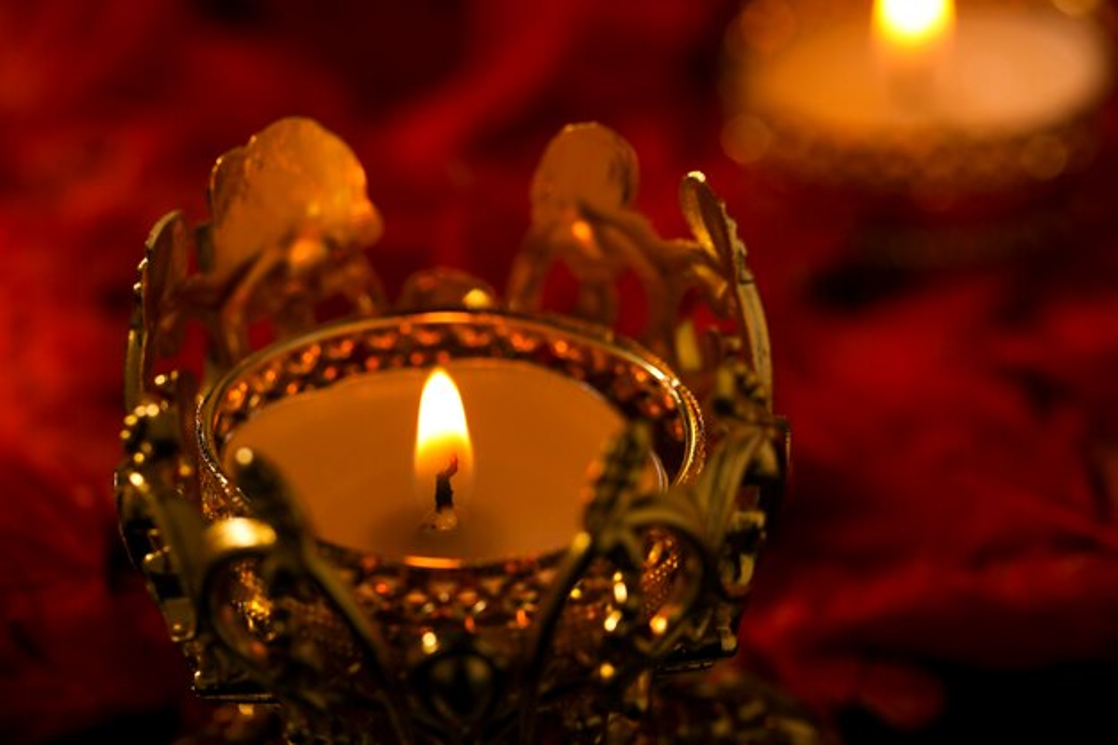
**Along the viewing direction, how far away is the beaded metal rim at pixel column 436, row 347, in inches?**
The beaded metal rim at pixel column 436, row 347 sits about 8 inches away.

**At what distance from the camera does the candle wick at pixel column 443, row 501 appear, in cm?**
The depth is 20 centimetres.

